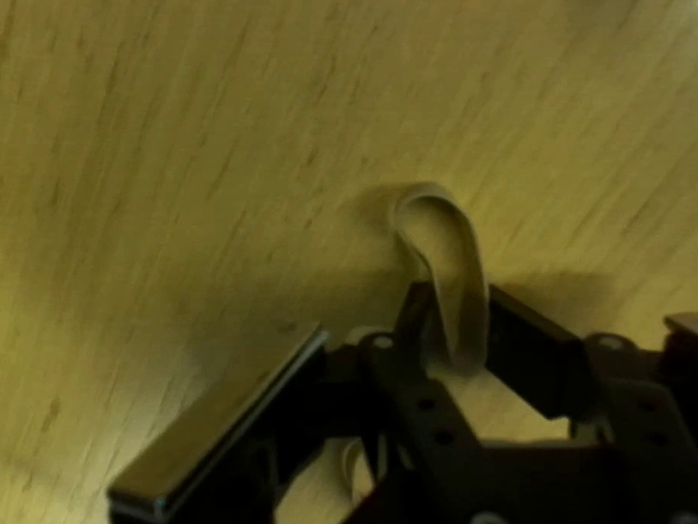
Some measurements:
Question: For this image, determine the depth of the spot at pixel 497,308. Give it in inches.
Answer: 6.3 in.

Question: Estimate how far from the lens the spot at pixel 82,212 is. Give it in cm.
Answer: 17.4 cm.

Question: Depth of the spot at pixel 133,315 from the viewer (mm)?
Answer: 187 mm.

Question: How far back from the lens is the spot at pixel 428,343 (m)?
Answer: 0.170 m.

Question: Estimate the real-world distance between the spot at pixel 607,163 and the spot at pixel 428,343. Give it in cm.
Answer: 7.1 cm.

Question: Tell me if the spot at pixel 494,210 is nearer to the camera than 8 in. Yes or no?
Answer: Yes.

